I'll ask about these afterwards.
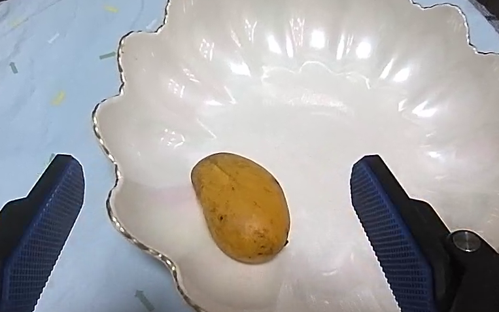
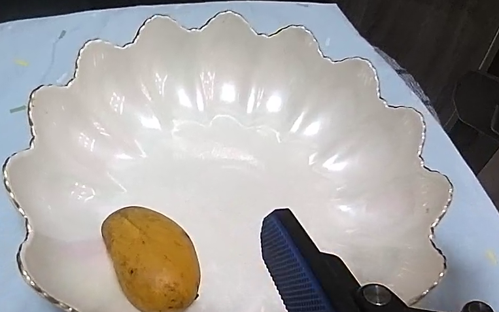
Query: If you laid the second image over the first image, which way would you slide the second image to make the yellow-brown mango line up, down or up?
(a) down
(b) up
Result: b
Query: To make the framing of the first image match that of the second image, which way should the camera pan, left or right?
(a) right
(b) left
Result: a
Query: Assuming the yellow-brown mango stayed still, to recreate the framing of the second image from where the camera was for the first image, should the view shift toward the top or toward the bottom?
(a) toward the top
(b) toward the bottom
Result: a
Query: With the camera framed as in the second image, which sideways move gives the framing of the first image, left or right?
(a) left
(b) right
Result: a
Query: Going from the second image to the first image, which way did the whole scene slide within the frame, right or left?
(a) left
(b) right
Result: b
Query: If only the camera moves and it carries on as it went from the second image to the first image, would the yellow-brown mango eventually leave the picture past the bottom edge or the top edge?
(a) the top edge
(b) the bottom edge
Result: a
